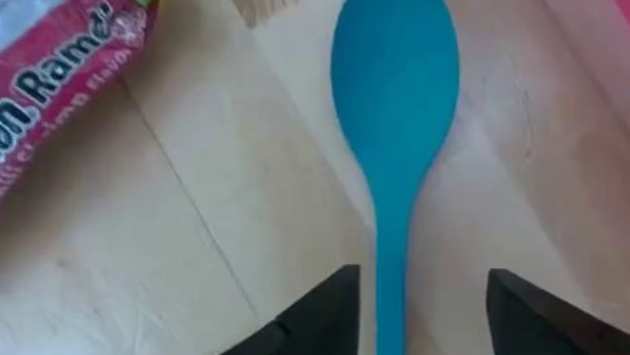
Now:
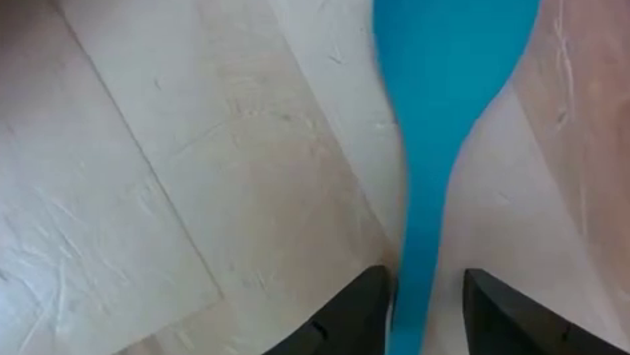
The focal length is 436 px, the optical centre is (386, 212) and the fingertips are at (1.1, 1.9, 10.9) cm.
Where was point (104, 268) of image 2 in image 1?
[169, 303]
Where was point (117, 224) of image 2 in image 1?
[179, 267]
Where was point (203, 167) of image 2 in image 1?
[241, 215]
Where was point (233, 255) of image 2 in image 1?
[268, 284]
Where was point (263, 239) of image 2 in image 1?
[289, 270]
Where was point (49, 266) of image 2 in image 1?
[130, 304]
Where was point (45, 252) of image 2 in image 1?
[127, 293]
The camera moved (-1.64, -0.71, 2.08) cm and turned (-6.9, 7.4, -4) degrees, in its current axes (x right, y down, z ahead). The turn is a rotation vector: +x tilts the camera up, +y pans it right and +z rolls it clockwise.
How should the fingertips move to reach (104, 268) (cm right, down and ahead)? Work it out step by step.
In image 1: (169, 303)
Lens distortion: small
With the camera's turn undone = (169, 303) rotated by (6.9, -7.4, 4) degrees = (93, 236)
Parallax in y = 236 - 268 = -32 px
Pixels from centre = 236 - 212 = 24 px
Depth = (focal length * move down - pixels from centre * move ahead) / parallax = (436 * (-0.71) - 24 * 2.08) / (-32) = (-309.56 - 49.92) / (-32) = -359.48 / (-32) = 11.2 cm
Right of the camera = (x - centre x) * depth / focal length = (104 - 386) * 11.2 / 436 = -7.2 cm
Down from the camera = (y - centre y) * depth / focal length = (268 - 212) * 11.2 / 436 = 1.4 cm
Offset = (right, down, depth) - fingertips = (-7.2, 1.4, 11.2) - (1.1, 1.9, 10.9) = (-8.3, -0.5, 0.3) cm
Between the fingers? no
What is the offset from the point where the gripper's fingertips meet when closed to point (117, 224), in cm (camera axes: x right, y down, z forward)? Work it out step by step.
In image 1: (179, 267)
Lens distortion: small
With the camera's turn undone = (179, 267) rotated by (6.9, -7.4, 4) degrees = (105, 199)
Parallax in y = 199 - 224 = -25 px
Pixels from centre = 199 - 212 = -13 px
Depth = (focal length * move down - pixels from centre * move ahead) / parallax = (436 * (-0.71) - (-13) * 2.08) / (-25) = (-309.56 - (-27.04)) / (-25) = -282.52 / (-25) = 11.3 cm
Right of the camera = (x - centre x) * depth / focal length = (117 - 386) * 11.3 / 436 = -7.0 cm
Down from the camera = (y - centre y) * depth / focal length = (224 - 212) * 11.3 / 436 = 0.3 cm
Offset = (right, down, depth) - fingertips = (-7.0, 0.3, 11.3) - (1.1, 1.9, 10.9) = (-8.1, -1.6, 0.4) cm
Between the fingers? no
